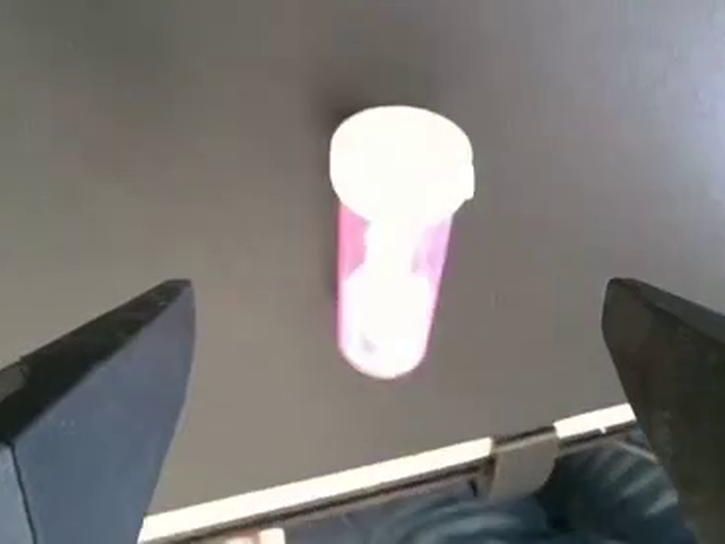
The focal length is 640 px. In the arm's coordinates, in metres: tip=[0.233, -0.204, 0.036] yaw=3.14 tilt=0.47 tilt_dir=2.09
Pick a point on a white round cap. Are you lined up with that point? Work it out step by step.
White round cap: at (403, 177)
Where the gripper would land: (363, 226)
Error right in the image ≈ 0.009 m
Error up in the image ≈ 0.007 m
Image right, in the arm's axes = (cos(yaw), sin(yaw)) = (cos(3.14), sin(3.14)) = (-1.000, 0.002)
Image up, in the arm's axes = (-sin(yaw), cos(yaw)) = (-0.002, -1.000)
Move = error right * image right + error up * image up = 0.009 * (-1.000, 0.002) + 0.007 * (-0.002, -1.000) = (-0.009, -0.007) m
Goal = tip + move = (0.233, -0.204) + (-0.009, -0.007) = (0.224, -0.211) m
Distance to move = sqrt((-0.009)^2 + (-0.007)^2) = 0.011 m
Lined up (within 0.02 m)? 0.011 < 0.02, so yes
